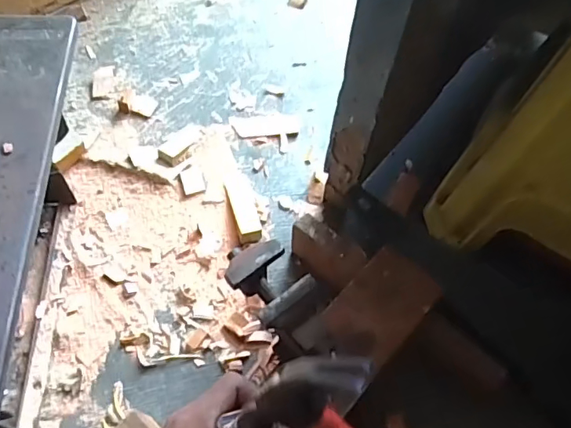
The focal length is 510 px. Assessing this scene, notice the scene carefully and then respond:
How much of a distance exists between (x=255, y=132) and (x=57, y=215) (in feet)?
1.002

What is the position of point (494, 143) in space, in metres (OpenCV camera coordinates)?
(0.221, -0.075, 0.558)

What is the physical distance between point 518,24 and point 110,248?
73.8 cm

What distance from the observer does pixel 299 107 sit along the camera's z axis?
2.584 feet

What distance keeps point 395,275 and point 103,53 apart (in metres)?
0.596

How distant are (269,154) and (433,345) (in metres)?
0.343

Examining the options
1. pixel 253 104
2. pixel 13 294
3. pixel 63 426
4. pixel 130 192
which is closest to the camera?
pixel 13 294

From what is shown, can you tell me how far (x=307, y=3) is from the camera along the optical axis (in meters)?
0.893

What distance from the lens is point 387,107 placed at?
534 mm

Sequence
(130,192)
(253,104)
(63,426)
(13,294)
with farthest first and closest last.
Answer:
(253,104) > (130,192) > (63,426) > (13,294)

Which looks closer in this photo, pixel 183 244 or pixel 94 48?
pixel 183 244

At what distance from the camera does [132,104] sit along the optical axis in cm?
76.0

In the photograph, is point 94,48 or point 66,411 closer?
point 66,411

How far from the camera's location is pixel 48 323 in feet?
1.976

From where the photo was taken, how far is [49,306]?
2.009 feet

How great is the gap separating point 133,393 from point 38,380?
0.370ft

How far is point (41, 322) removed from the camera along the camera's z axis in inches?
23.67

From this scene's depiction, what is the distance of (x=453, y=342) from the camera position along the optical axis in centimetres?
56.8

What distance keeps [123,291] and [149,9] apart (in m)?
0.521

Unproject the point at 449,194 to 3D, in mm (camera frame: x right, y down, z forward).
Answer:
(207, -25, 661)

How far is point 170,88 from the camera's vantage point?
790 millimetres

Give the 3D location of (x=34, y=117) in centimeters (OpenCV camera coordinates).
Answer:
(-24.0, -9.3, 46.9)

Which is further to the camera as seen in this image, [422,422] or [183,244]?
[183,244]
